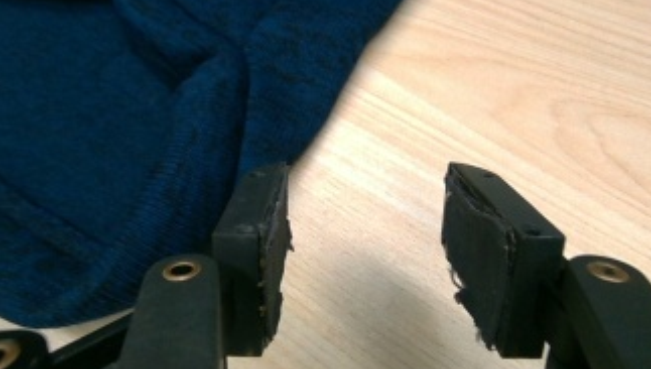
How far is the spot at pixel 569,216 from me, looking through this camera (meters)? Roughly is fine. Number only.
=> 0.14
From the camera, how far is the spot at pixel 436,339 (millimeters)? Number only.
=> 122
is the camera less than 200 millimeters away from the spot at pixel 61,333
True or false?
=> True.
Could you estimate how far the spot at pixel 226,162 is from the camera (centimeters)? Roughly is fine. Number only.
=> 14
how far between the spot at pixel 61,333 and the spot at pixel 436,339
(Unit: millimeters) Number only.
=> 97
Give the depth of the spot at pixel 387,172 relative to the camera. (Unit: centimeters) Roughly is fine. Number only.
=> 15
